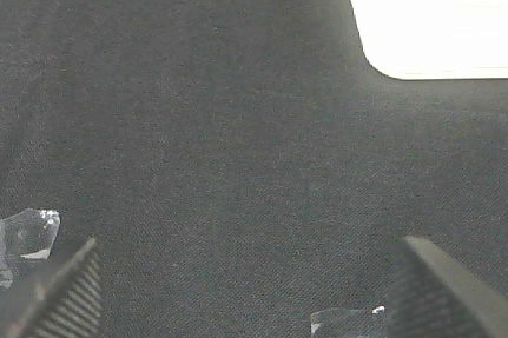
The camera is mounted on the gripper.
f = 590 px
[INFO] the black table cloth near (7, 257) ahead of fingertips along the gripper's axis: 0.219 m
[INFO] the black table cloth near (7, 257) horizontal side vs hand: left
